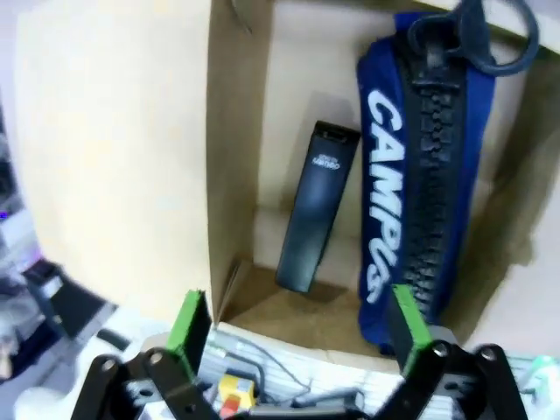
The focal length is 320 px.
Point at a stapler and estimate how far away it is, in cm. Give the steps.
Position in the image: (317, 206)
Opposite edges: (294, 201), (336, 214)
Apparent size = √((336 − 294)² + (214 − 201)²) = 44 px
Actual size ≈ 3.0 cm
Distance from the camera = focal length × actual size / apparent size = 320 × 3.0 / 44 = 21.8 cm
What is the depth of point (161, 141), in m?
0.160
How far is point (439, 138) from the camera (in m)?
0.118
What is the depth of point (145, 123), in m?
0.157
